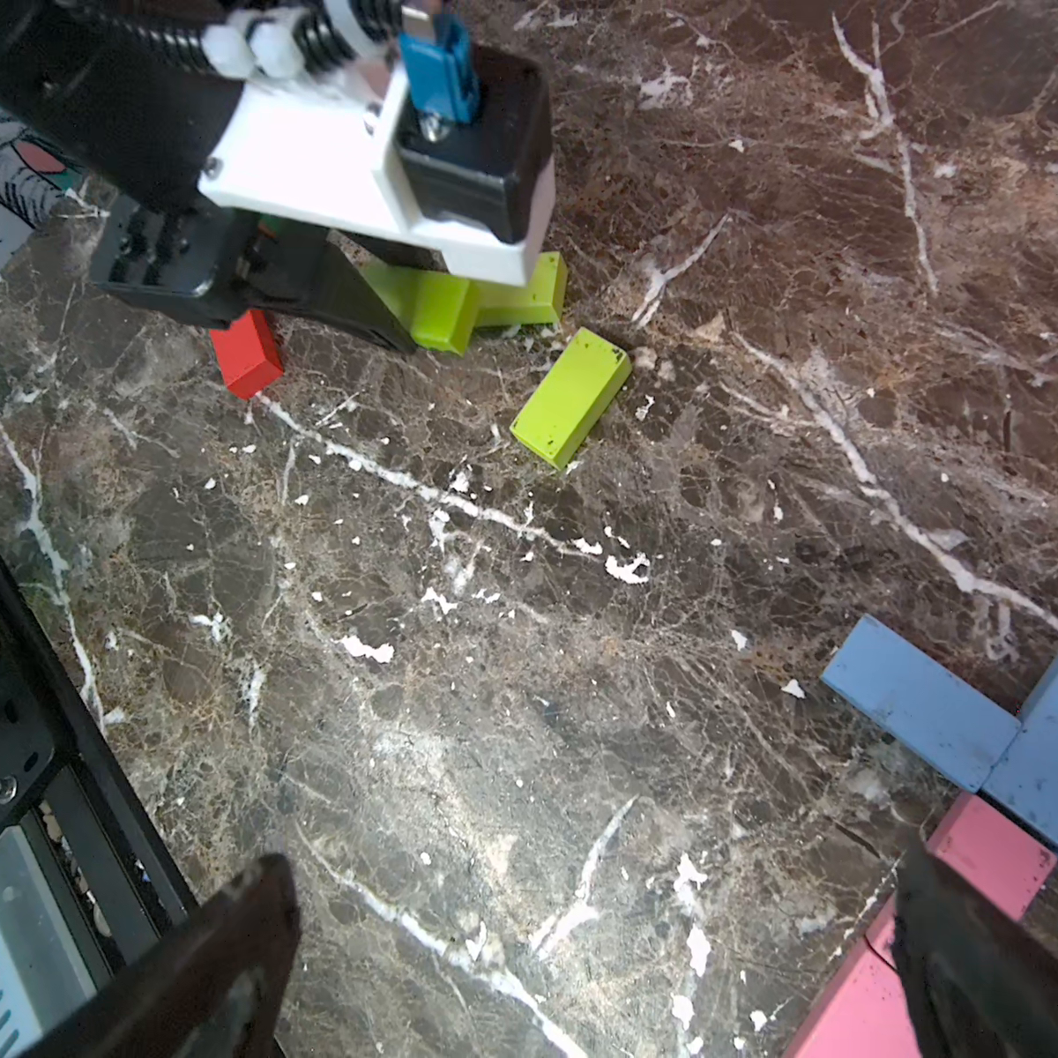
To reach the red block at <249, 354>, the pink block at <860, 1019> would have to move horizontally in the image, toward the left.
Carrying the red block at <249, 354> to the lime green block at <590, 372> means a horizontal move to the right in the frame.
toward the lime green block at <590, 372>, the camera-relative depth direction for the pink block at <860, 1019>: farther
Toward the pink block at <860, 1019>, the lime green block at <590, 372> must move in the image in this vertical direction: down.
